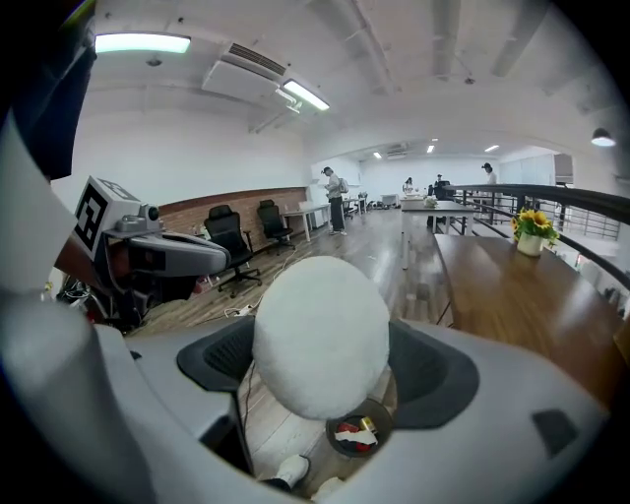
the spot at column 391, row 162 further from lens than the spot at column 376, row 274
Yes.
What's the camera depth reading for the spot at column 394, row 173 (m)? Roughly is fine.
5.4
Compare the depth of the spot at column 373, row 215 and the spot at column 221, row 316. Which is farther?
spot at column 373, row 215
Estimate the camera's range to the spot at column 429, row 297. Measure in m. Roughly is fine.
1.2
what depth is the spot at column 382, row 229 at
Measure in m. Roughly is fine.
3.6
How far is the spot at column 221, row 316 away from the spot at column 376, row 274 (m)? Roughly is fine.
1.8
